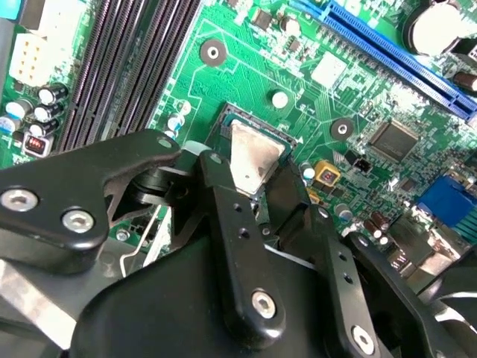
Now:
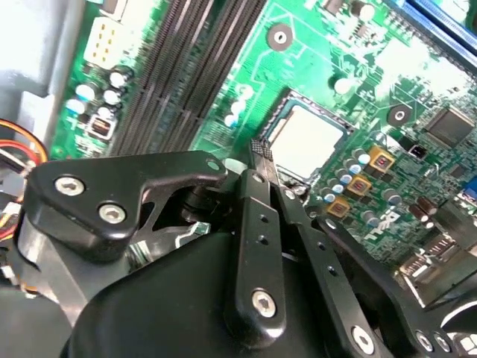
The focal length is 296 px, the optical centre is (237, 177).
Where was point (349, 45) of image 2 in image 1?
[283, 60]
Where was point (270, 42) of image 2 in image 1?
[204, 57]
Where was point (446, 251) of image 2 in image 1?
[406, 268]
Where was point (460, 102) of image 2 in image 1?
[401, 115]
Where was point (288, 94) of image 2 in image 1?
[226, 108]
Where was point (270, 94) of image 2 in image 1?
[209, 109]
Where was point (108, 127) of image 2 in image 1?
[43, 145]
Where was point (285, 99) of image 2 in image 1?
[223, 114]
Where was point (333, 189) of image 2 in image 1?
hidden
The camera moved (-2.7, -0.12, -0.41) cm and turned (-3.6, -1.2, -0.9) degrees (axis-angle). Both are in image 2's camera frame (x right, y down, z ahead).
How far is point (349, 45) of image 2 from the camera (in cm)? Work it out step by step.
Match in image 1: (283, 60)
Lens distortion: small
Without the rotation = (283, 60) rotated by (3.6, 1.2, 0.9) degrees = (293, 38)
Parallax in x = 293 - 349 = -56 px
Pixels from centre = 293 - 237 = 56 px
Depth = (focal length · move right - pixels from centre · move ahead) / parallax = (296 · (-2.7) - 56 · (-0.41)) / (-56) = (-799.2 - (-22.96)) / (-56) = -776.24 / (-56) = 13.9 cm
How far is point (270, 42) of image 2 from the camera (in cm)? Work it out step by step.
Match in image 1: (204, 57)
Lens distortion: small
Without the rotation = (204, 57) rotated by (3.6, 1.2, 0.9) degrees = (212, 35)
Parallax in x = 212 - 270 = -58 px
Pixels from centre = 212 - 237 = -25 px
Depth = (focal length · move right - pixels from centre · move ahead) / parallax = (296 · (-2.7) - (-25) · (-0.41)) / (-58) = (-799.2 - 10.25) / (-58) = -809.45 / (-58) = 14.0 cm
